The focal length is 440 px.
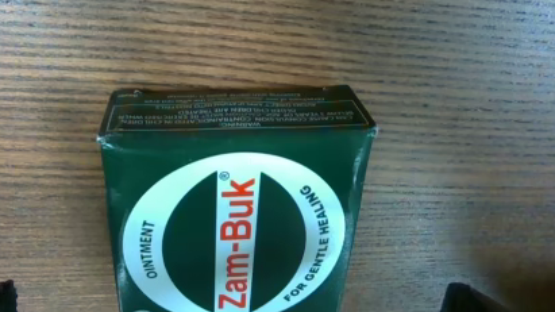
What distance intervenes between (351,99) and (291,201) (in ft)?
0.102

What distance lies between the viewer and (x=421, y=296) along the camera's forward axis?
0.173 meters

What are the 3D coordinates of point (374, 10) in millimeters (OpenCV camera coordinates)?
(25, -38, 118)

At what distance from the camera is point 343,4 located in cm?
11.5

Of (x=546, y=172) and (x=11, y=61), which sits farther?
(x=546, y=172)

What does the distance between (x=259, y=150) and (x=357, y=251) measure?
7.5cm

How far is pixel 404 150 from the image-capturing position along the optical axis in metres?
0.141

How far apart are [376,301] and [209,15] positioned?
12.2cm

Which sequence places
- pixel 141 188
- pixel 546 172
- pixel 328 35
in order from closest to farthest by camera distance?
pixel 141 188, pixel 328 35, pixel 546 172

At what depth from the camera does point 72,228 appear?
0.131 m

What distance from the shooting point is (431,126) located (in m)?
0.138

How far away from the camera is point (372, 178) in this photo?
0.470 ft

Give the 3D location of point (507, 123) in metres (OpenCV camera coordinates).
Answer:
(0.070, -0.010, 0.143)

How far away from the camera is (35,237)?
13.0cm

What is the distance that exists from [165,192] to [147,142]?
0.50 inches

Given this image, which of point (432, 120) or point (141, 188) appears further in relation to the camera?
point (432, 120)

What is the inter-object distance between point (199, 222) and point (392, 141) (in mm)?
66

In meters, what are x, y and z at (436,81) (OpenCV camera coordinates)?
(0.045, -0.021, 0.131)

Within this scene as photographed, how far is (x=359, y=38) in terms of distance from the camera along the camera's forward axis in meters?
0.120

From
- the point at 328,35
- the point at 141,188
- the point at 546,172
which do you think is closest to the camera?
the point at 141,188

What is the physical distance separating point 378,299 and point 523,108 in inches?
3.25

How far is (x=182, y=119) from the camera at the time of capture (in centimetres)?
10.1

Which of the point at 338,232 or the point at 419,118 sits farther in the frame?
the point at 419,118
